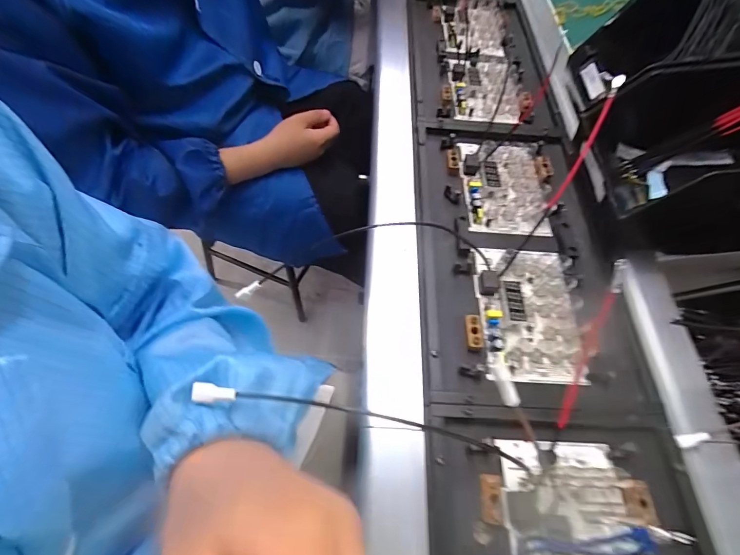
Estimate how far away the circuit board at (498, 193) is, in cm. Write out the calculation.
Endpoints: (508, 144), (508, 234)
Actual span ~ 10.3 cm
Span in the image = 234 - 144 = 90 px
Focal length ~ 370 px
Distance = focal length * actual span / span in the image = 370 * 10.3 / 90 = 42.3 cm
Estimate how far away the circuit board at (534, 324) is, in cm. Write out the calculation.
Endpoints: (527, 251), (527, 383)
Actual span ~ 12.2 cm
Span in the image = 383 - 251 = 132 px
Distance = focal length * actual span / span in the image = 370 * 12.2 / 132 = 34.2 cm
